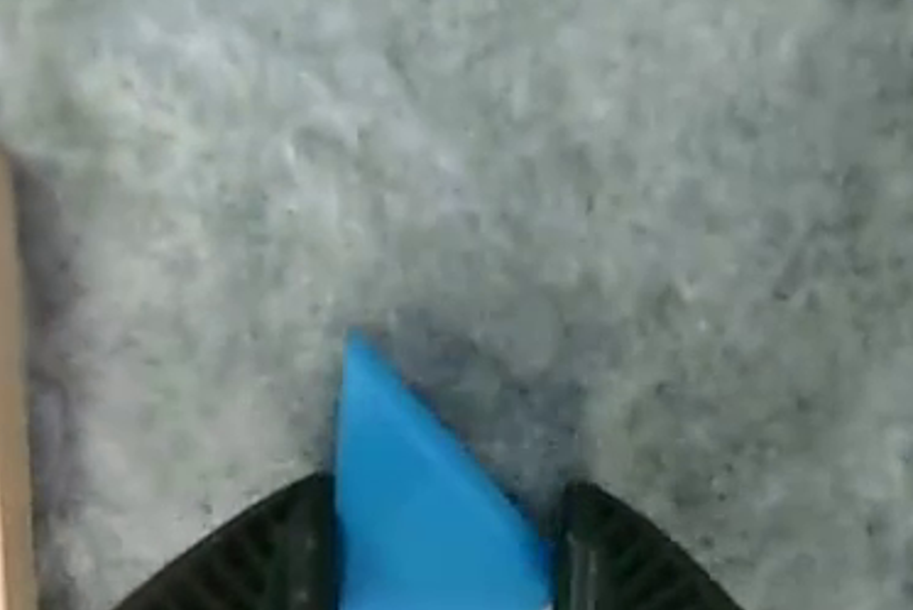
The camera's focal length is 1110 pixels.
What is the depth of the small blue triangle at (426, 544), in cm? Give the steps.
True size ≈ 2.2 cm
Endpoints: (335, 541), (546, 550)
Apparent size = sqrt((546 - 335)^2 + (550 - 541)^2) = 211 px
Distance = focal length * true size / apparent size = 1110 * 2.2 / 211 = 11.6 cm
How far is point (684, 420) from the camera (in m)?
0.12
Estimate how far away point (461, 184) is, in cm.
11.0
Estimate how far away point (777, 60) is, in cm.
10.6
